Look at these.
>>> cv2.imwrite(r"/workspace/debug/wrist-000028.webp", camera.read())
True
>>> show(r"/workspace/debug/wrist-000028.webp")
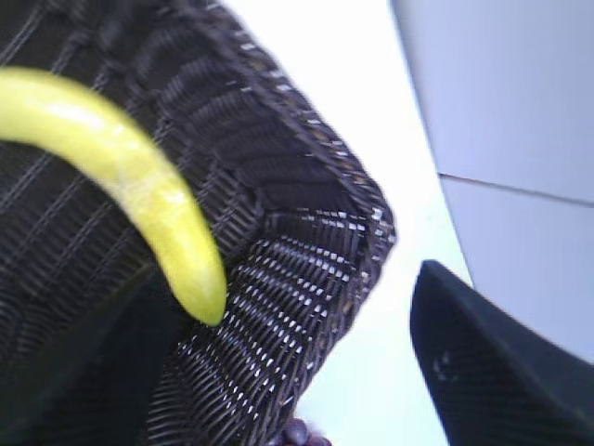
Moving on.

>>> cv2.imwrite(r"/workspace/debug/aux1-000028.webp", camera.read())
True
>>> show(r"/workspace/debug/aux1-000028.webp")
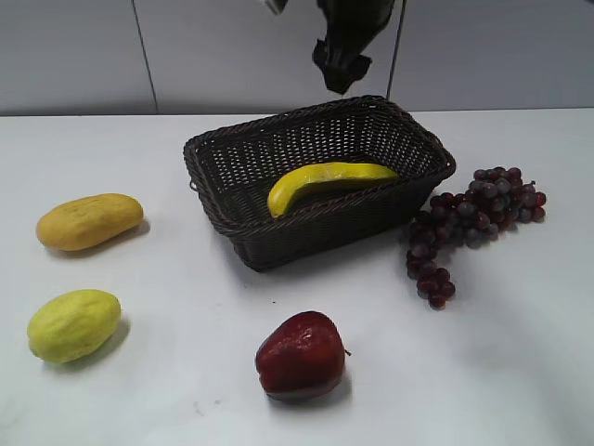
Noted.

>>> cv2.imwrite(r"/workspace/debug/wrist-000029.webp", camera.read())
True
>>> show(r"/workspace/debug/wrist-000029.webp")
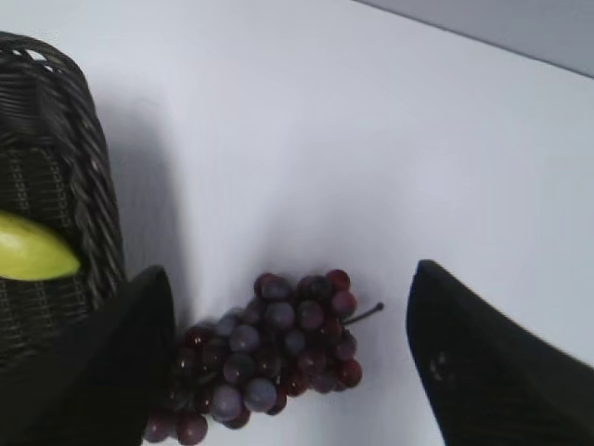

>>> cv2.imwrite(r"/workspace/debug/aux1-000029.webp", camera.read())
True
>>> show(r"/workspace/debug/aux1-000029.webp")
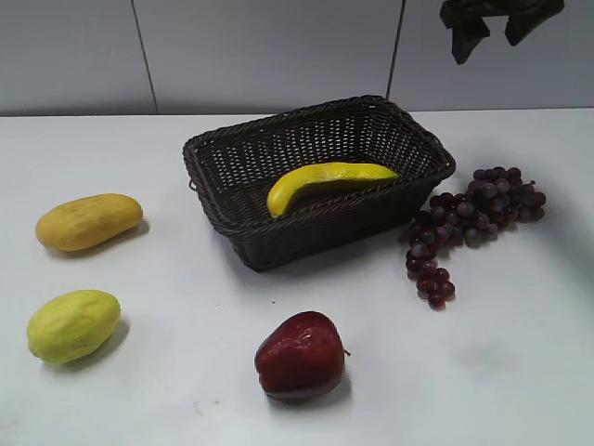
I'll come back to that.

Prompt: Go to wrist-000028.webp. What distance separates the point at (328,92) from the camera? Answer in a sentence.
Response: The photo places the point at (328,92) at a depth of 0.347 metres.

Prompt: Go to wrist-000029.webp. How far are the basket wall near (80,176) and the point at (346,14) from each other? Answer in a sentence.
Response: In the real scene, the basket wall near (80,176) and the point at (346,14) are separated by 0.212 metres, point to point.

